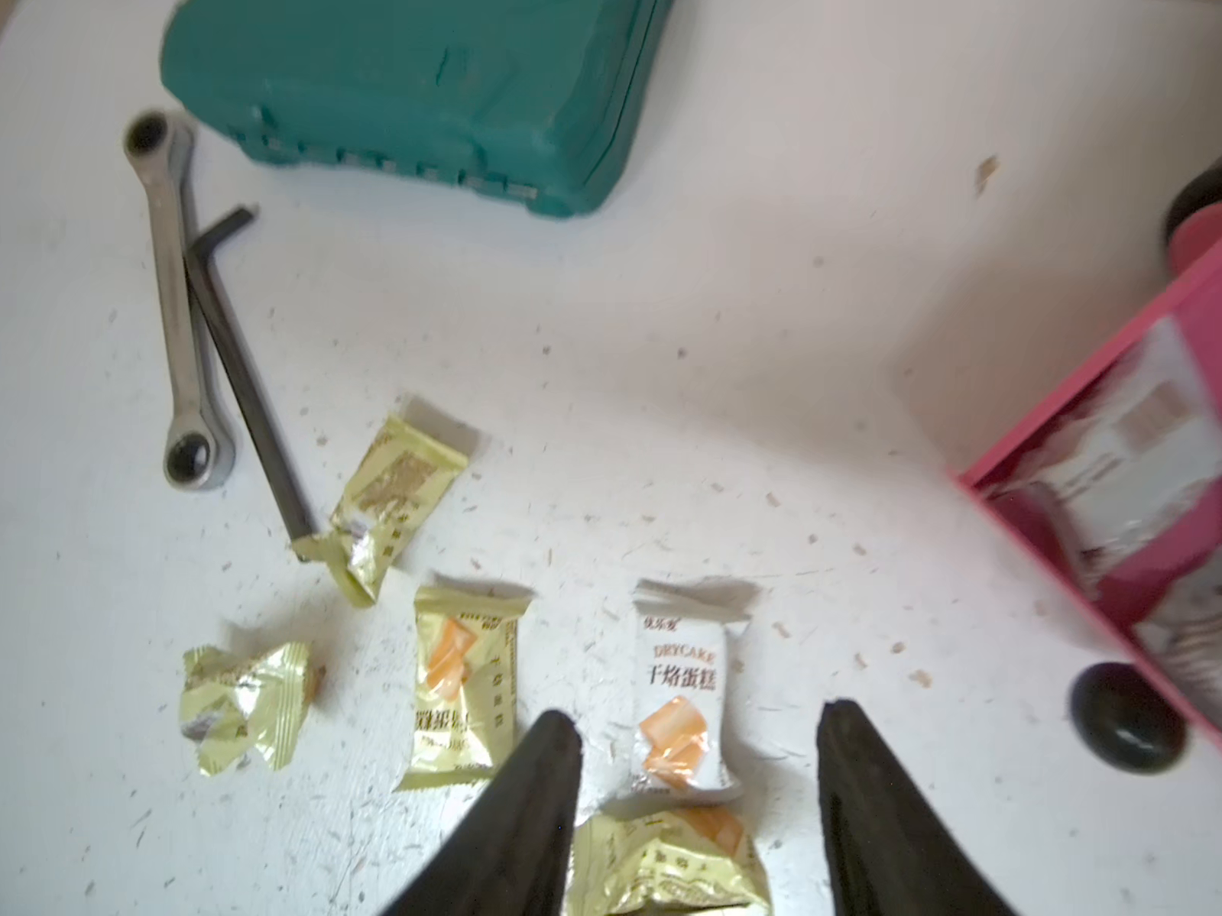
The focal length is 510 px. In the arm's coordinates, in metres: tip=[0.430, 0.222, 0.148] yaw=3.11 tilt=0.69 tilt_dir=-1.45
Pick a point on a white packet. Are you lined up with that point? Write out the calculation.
White packet: at (679, 681)
Going straight down, the gripper lands at: (725, 648)
Gap right in the image ≈ -0.019 m
Gap up in the image ≈ -0.014 m
Image right, in the arm's axes = (cos(yaw), sin(yaw)) = (cos(3.11), sin(3.11)) = (-1.000, 0.032)
Image up, in the arm's axes = (-sin(yaw), cos(yaw)) = (-0.032, -1.000)
Move = gap right · image right + gap up · image up = -0.019 · (-1.000, 0.032) + (-0.014) · (-0.032, -1.000) = (0.019, 0.013) m
New position = tip + move = (0.430, 0.222) + (0.019, 0.013) = (0.449, 0.235) m
Distance to move = √(0.019² + 0.013²) = 0.023 m
Lined up (within 0.02 m)? 0.023 ≥ 0.02, so no
